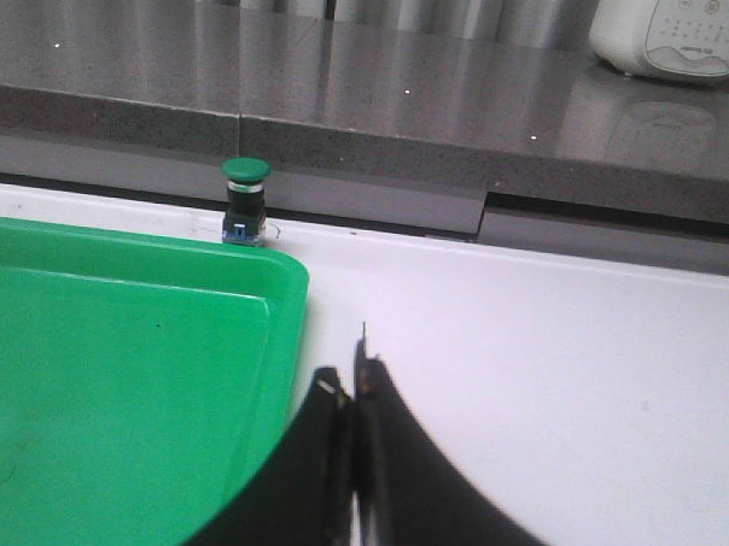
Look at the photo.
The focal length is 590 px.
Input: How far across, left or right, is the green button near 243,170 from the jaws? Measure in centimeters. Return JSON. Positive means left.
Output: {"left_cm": 8.0}
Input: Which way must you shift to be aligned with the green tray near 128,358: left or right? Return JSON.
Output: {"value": "left"}
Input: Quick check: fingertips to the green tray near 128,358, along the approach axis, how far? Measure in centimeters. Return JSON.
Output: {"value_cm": 21.6}
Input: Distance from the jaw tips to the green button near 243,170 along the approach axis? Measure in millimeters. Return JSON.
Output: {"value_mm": 352}
